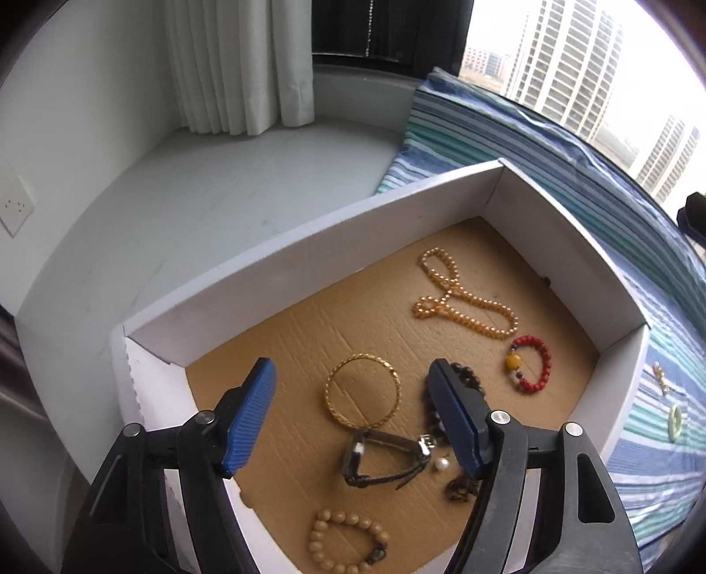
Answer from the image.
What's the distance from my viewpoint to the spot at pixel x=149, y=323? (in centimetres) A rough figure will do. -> The camera is 16 cm from the spot at pixel x=149, y=323.
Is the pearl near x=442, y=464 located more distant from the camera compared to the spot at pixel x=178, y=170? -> No
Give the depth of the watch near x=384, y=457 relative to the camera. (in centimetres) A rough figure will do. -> Looks like 21 cm.
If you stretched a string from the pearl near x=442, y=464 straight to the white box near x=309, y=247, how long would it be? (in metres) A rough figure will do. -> Around 0.23 m.
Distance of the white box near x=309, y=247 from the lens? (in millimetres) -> 220 mm or so.
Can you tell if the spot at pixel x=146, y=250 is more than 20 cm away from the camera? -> Yes
